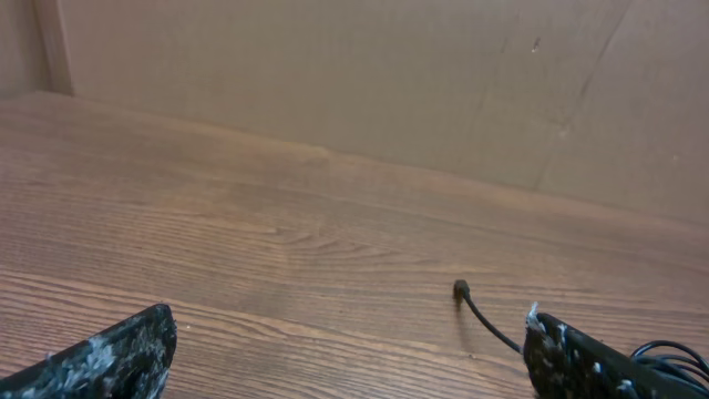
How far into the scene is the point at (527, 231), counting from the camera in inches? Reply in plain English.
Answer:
Around 19.7 inches.
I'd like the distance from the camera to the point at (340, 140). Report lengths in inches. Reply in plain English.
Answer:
The camera is 23.9 inches from the point at (340, 140).
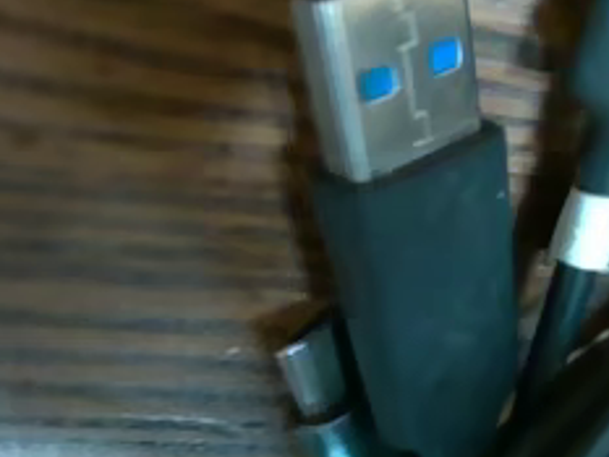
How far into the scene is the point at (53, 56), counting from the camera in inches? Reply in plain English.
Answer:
Around 2.6 inches.
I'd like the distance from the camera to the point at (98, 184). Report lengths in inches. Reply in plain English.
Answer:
The camera is 2.8 inches from the point at (98, 184).
